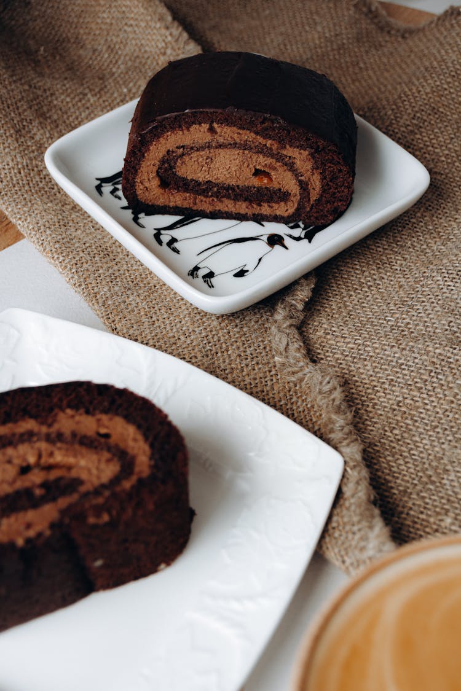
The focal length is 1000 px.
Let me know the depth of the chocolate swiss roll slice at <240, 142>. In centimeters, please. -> 38.3
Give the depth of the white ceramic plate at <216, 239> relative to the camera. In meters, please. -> 0.394
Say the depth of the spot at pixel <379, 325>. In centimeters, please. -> 36.3
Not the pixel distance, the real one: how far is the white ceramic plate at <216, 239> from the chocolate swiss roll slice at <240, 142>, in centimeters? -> 3.9
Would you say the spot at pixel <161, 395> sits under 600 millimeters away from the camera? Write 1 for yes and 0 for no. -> 1
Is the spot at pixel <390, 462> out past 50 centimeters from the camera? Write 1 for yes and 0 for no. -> 0
